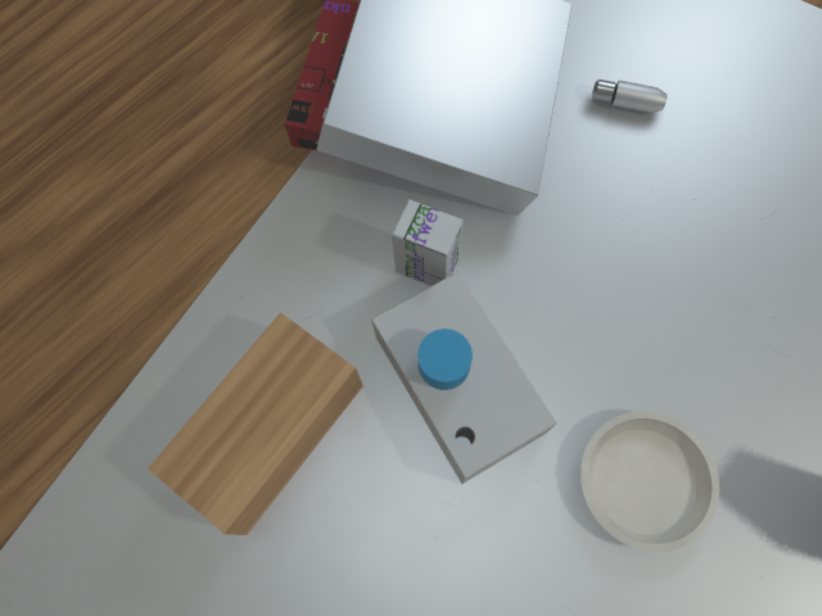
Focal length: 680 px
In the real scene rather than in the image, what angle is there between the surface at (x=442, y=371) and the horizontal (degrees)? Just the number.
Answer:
0
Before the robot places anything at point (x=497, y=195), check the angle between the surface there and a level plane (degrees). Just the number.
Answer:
90
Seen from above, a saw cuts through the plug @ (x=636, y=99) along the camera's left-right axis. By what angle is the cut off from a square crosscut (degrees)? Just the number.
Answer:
72
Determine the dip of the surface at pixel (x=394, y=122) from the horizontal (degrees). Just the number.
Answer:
16
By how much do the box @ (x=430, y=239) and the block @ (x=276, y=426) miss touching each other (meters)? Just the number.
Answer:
0.066
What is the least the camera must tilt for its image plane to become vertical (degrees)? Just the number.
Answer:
71
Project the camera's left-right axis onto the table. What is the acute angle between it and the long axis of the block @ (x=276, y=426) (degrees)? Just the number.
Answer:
53
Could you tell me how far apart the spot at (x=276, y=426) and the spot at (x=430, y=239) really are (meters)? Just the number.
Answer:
0.123
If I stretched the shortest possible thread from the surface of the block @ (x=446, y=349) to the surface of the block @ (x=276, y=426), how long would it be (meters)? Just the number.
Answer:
0.020
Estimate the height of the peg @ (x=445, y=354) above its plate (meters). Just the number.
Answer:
0.019
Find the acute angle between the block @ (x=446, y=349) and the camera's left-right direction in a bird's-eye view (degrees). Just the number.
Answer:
60
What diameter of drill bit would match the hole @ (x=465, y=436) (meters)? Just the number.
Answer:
0.010
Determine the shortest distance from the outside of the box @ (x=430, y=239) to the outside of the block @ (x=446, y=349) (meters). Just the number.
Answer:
0.004
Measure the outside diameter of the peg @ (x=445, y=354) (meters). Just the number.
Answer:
0.027
